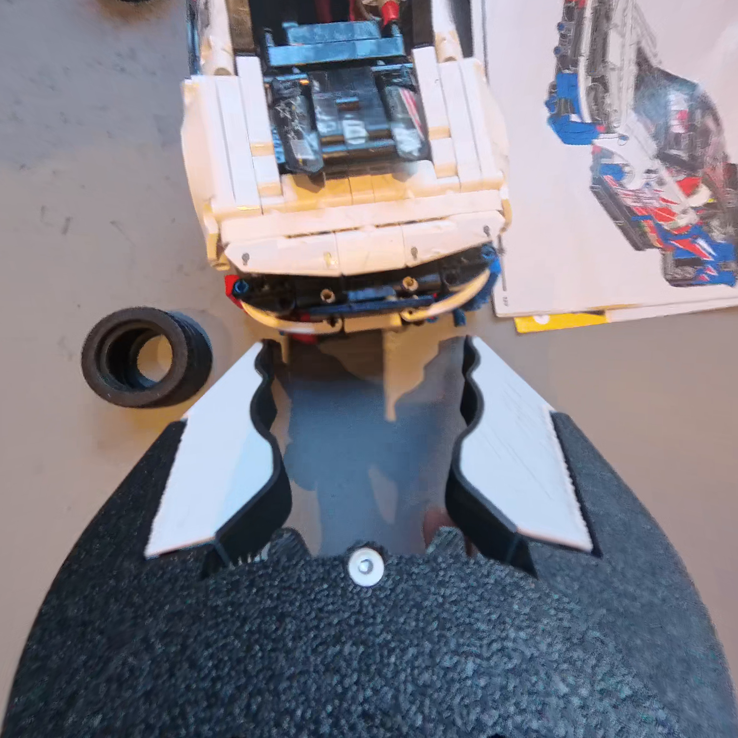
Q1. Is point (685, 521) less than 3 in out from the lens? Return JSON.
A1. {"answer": false}

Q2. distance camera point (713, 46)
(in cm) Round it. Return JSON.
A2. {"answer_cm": 18}

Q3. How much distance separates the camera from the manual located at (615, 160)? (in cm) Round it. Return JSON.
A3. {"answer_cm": 17}

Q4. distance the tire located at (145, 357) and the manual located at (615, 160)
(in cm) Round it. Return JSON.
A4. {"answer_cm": 27}

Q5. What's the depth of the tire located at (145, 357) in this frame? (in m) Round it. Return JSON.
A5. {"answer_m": 0.15}

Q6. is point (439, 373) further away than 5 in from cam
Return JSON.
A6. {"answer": true}

